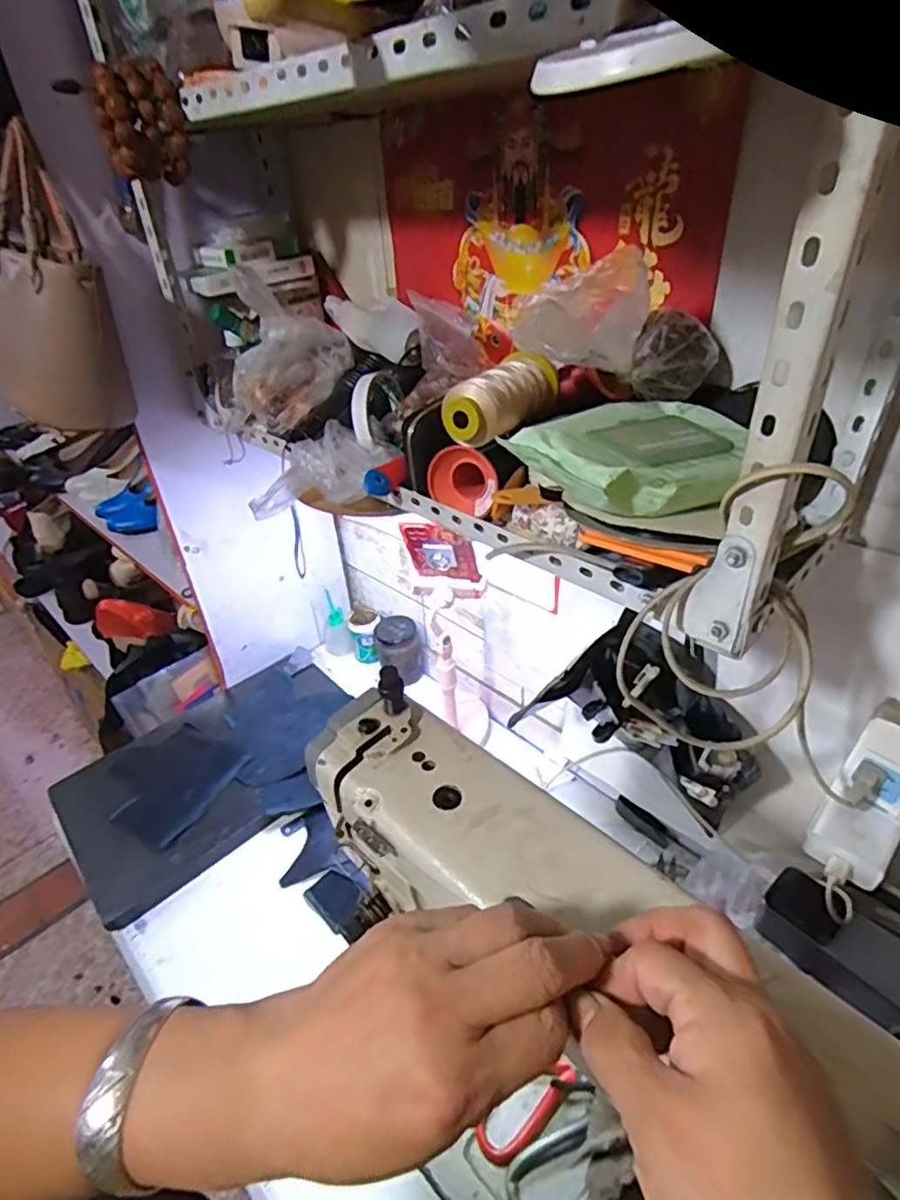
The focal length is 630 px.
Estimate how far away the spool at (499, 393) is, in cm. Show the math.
Endpoints: (445, 430), (556, 368)
Physical span: about 10.3 cm
Span in the image = sqrt((556 - 445)^2 + (430 - 368)^2) = 127 px
Distance = focal length * physical span / span in the image = 630 * 10.3 / 127 = 51.1 cm
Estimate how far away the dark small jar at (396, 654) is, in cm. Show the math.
Endpoints: (394, 615), (408, 685)
Physical span: about 11.4 cm
Span in the image = sqrt((408 - 394)^2 + (685 - 615)^2) = 71 px
Distance = focal length * physical span / span in the image = 630 * 11.4 / 71 = 101.2 cm
